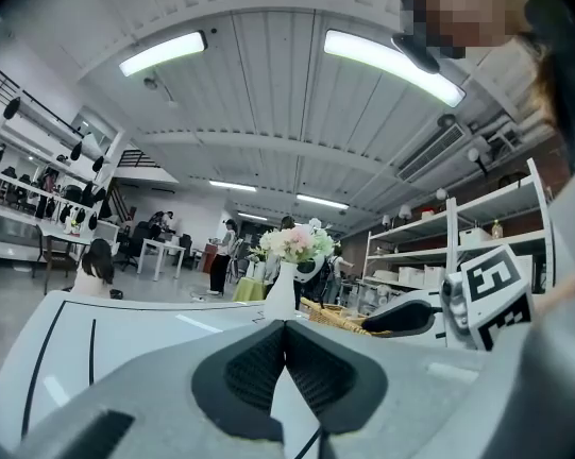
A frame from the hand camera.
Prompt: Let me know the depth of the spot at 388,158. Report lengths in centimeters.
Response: Roughly 237.1 centimeters from the viewpoint.

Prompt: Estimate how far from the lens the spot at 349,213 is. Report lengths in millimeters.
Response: The camera is 4701 millimeters from the spot at 349,213.

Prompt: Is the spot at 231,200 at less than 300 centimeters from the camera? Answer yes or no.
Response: No

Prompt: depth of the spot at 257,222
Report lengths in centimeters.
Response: It's roughly 550.4 centimeters from the lens.

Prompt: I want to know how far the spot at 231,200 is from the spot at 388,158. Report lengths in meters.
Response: Approximately 4.705 meters.

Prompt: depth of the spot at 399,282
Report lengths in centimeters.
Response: Looks like 206.3 centimeters.

